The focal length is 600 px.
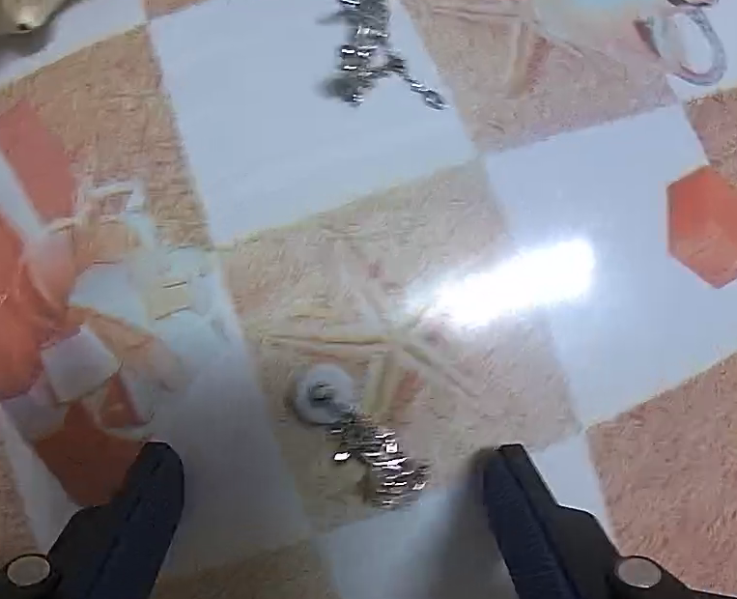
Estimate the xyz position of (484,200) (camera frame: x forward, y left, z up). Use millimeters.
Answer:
(135, -27, 23)

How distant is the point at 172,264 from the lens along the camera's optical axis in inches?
5.07

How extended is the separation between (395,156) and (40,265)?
0.291 ft

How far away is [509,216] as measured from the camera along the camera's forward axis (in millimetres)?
135

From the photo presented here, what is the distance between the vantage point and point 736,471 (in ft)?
0.42

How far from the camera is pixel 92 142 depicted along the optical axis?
0.13 metres

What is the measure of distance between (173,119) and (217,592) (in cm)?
11.1

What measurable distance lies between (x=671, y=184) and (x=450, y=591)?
0.373ft

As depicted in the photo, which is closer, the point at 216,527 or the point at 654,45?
the point at 216,527

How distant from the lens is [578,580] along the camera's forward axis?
0.07m

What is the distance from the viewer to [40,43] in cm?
13.5

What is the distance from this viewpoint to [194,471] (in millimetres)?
122

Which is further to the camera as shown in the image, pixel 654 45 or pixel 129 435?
pixel 654 45

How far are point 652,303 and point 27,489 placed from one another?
0.16 metres

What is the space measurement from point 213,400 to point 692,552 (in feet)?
0.41

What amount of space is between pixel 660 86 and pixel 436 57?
0.210 ft

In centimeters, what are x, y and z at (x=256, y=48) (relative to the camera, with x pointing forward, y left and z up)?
(13.8, 2.7, 6.3)

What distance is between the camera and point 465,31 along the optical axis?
0.14 meters

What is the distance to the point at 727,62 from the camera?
0.15 m

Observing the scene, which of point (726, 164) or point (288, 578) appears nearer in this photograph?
point (288, 578)

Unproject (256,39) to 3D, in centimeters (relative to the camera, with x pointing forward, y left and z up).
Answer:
(13.8, 2.8, 6.6)
